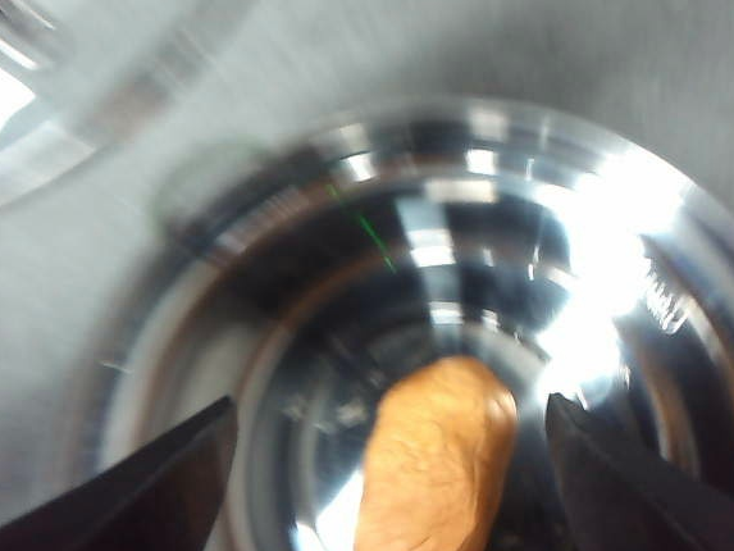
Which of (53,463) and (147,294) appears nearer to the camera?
(147,294)

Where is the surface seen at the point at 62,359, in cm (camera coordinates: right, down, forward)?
(-18.9, 5.2, 37.1)

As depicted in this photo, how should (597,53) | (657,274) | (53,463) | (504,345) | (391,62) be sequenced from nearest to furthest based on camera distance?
(657,274) → (504,345) → (53,463) → (597,53) → (391,62)

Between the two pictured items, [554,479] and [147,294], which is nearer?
[147,294]

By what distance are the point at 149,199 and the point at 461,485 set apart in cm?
30.3

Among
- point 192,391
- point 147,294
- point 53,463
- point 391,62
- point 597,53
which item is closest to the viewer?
point 147,294

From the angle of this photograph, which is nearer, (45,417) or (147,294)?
(147,294)

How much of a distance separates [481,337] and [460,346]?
1.1 centimetres

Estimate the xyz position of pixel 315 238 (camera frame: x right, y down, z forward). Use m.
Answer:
(-0.022, -0.016, 0.248)

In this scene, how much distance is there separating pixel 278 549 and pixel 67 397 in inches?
7.13

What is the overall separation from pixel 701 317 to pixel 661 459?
0.349 feet

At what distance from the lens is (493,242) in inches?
9.54

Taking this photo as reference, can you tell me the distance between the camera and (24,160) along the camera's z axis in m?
0.45

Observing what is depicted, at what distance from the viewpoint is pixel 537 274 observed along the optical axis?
0.792 ft

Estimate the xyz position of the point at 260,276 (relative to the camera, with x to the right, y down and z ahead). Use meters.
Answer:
(-0.046, 0.000, 0.251)

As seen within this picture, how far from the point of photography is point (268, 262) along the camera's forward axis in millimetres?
247

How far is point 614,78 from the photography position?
35.8cm

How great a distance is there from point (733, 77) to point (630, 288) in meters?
0.22

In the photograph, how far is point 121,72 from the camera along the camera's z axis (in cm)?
45.9

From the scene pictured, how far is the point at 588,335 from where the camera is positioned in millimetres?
242

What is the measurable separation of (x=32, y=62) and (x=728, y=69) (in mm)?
515

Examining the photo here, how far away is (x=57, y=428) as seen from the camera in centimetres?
35.3

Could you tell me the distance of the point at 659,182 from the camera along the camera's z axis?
175 mm
